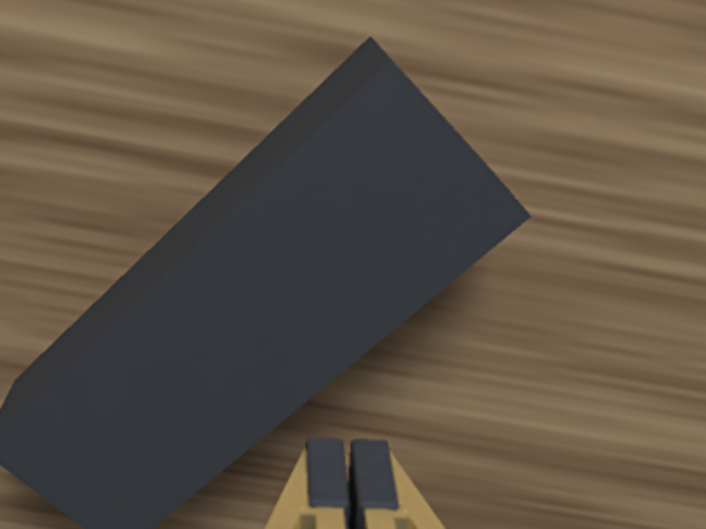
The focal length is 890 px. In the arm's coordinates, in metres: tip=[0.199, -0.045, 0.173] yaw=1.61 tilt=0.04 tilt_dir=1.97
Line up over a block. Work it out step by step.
Block: at (254, 302)
Where the gripper would land: (310, 249)
Gap right in the image ≈ -0.014 m
Gap up in the image ≈ -0.013 m
Image right, in the arm's axes = (cos(yaw), sin(yaw)) = (cos(1.61), sin(1.61)) = (-0.039, 0.999)
Image up, in the arm's axes = (-sin(yaw), cos(yaw)) = (-0.999, -0.039)
Move = gap right × image right + gap up × image up = -0.014 × (-0.039, 0.999) + (-0.013) × (-0.999, -0.039) = (0.014, -0.013) m
New position = tip + move = (0.199, -0.045) + (0.014, -0.013) = (0.213, -0.058) m
Distance to move = √(0.014² + (-0.013)²) = 0.019 m
Lined up to begin with (within 0.02 m)? 0.019 < 0.02, so yes
